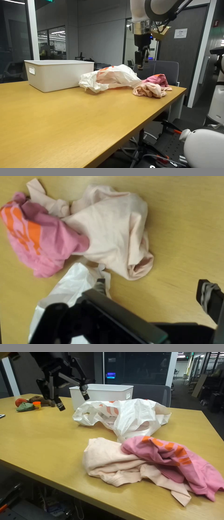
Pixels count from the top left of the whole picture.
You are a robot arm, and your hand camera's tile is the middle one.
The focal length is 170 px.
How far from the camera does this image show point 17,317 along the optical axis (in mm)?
596

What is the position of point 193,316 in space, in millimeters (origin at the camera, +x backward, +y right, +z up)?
(-323, 157, -108)

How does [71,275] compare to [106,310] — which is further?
[71,275]

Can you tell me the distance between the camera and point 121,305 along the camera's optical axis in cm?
39.0

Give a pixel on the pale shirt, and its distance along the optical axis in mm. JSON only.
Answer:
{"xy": [107, 227], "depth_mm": 277}

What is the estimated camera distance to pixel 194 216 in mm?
279

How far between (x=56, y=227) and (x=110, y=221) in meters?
0.102

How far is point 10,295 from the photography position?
57.8cm

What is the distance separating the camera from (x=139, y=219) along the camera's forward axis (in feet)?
0.853

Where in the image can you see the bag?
[71,285]

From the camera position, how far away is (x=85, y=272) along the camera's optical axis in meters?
0.348

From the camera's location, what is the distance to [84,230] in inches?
12.44

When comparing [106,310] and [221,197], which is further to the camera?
[221,197]

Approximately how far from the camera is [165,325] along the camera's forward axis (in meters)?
0.085

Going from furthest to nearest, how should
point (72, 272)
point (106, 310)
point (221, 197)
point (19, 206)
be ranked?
1. point (72, 272)
2. point (19, 206)
3. point (221, 197)
4. point (106, 310)

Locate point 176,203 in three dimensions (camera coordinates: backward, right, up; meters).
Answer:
(-0.287, 0.109, 0.095)

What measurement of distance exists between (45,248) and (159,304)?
0.245 m

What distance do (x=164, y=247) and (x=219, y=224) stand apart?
0.095 metres

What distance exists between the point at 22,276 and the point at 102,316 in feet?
1.647
